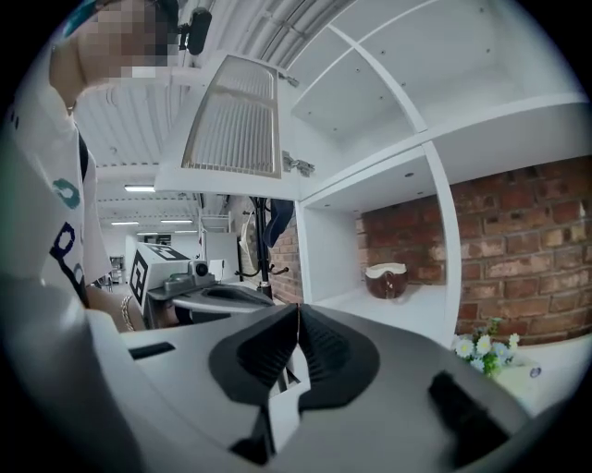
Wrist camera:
3D distance between the point at (234,216) and the cup at pixel (387,279) ... 280.9 cm
distant one of the point at (220,127), the point at (367,121) ... the point at (367,121)
depth order the point at (227,256) vs the point at (374,194) - farther ... the point at (227,256)
measured depth of the cup at pixel (387,279) ... 24.9 cm
closer one (the point at (208,141), the point at (234,216)) ... the point at (208,141)
the point at (374,194) distance from the point at (313,203) ... 13.3 cm
